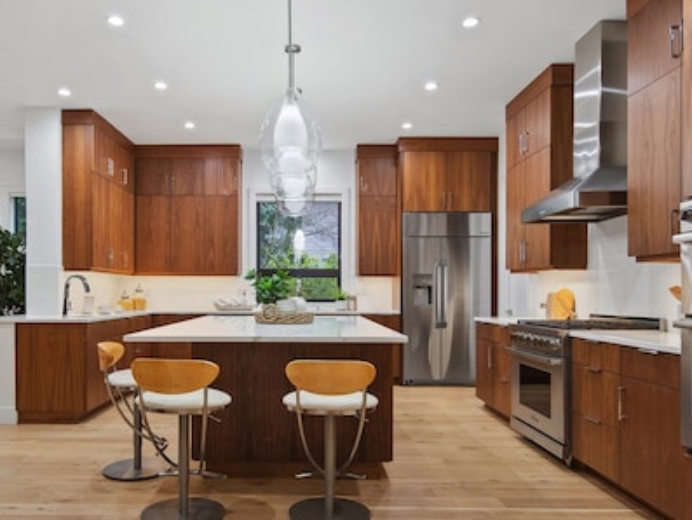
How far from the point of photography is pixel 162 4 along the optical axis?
3487mm

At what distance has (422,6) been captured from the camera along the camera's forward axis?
11.8 ft

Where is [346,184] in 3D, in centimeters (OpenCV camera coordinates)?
(-2, -95, 746)

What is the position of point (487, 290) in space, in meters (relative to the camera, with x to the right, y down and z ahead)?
(1.55, 0.34, 6.70)

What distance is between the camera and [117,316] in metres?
5.48

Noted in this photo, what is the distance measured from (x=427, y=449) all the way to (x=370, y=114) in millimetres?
3267

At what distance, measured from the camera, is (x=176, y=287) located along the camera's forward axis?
7.27m

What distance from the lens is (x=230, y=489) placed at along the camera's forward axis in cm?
317

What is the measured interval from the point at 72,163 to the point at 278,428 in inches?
137

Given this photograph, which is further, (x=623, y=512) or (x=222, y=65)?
(x=222, y=65)

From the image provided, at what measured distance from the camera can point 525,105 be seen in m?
5.24

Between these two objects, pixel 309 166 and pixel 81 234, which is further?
pixel 81 234

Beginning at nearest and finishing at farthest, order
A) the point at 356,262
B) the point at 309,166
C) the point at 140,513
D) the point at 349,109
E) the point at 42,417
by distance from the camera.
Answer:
the point at 140,513, the point at 309,166, the point at 42,417, the point at 349,109, the point at 356,262

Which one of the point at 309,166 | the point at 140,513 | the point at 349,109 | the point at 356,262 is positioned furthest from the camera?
the point at 356,262

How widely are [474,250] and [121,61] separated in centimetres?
414

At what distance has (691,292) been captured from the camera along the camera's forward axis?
2.61 meters

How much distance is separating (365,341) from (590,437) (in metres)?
1.56

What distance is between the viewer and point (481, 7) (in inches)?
144

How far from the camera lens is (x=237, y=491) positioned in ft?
10.3

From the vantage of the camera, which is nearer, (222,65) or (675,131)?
(675,131)

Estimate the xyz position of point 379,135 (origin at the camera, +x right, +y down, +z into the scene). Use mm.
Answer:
(356, -1395, 6734)

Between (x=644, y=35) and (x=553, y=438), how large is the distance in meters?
2.45

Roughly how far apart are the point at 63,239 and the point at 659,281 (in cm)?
484
